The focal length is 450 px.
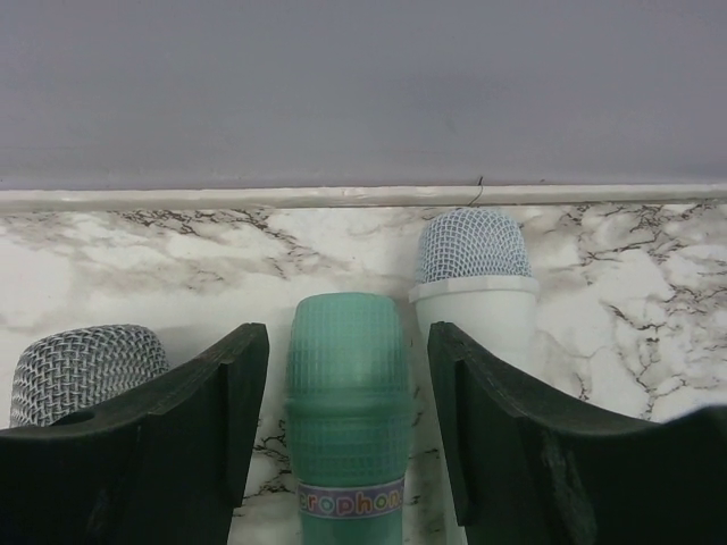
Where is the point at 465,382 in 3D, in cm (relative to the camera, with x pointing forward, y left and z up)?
(9.9, -2.2, -2.4)

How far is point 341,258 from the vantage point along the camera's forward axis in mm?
196

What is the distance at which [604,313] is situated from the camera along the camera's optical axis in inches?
8.47

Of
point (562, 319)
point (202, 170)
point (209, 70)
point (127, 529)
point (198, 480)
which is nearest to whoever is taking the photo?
point (127, 529)

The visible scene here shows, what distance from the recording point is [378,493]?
13.6 cm

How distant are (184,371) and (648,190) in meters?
0.25

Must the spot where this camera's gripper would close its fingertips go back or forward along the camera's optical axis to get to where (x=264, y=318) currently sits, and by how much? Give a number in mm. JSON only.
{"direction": "forward", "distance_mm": 33}

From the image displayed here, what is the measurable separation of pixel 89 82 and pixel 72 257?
73mm

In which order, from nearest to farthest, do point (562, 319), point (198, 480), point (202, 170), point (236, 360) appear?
point (198, 480)
point (236, 360)
point (202, 170)
point (562, 319)

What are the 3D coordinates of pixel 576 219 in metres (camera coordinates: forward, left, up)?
(0.227, -0.107, 0.028)

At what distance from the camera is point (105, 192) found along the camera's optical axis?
184 millimetres

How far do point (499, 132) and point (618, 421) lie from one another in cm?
14.4

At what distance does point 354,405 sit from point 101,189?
0.458ft

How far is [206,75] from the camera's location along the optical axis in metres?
0.13

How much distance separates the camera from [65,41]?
0.12 metres

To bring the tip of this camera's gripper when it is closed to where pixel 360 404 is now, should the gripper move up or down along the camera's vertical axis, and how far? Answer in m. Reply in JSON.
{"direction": "down", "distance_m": 0.020}

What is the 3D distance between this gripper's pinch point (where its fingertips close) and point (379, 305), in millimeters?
14

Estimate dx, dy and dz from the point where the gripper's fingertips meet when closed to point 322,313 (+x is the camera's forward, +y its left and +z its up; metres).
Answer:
(0.000, 0.009, 0.007)

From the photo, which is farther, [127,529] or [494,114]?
[494,114]

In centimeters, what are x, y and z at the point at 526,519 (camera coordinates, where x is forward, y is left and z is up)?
(6.6, -2.4, -3.7)

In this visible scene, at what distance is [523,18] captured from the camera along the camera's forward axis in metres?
0.13

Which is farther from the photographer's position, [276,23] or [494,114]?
[494,114]

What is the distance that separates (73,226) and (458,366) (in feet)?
0.53

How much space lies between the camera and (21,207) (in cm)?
17.4

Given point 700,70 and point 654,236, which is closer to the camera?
point 700,70

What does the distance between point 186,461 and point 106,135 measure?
127 mm

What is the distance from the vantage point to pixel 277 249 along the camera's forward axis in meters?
0.19
